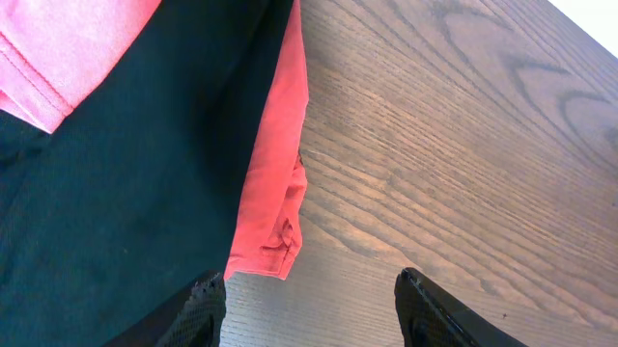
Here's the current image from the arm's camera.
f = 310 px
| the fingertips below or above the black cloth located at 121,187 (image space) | Below. |
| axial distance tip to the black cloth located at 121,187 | 3.8 inches. |
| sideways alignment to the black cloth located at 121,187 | Left by 4.5 inches. |
